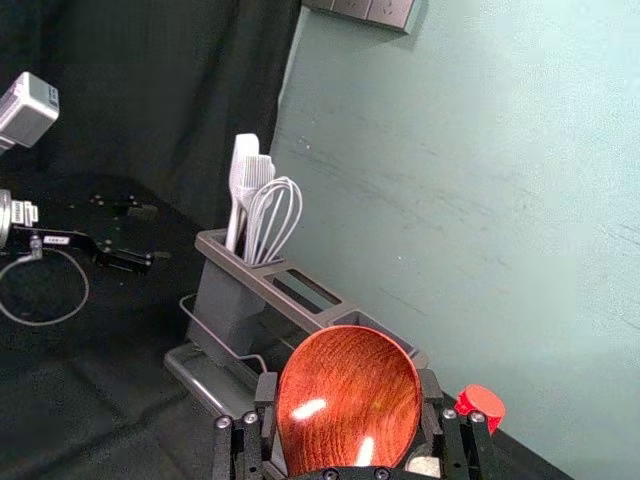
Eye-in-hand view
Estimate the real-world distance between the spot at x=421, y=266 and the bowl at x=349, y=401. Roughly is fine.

72 centimetres.

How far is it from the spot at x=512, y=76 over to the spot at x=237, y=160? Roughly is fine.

58 centimetres.

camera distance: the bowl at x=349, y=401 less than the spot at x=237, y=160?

Yep.

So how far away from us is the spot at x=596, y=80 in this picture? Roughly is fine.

64 centimetres.

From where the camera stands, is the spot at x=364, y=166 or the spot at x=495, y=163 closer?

The spot at x=495, y=163.

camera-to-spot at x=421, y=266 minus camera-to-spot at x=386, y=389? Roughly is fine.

70 centimetres.

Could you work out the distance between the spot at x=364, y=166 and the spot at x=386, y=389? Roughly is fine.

77 centimetres.

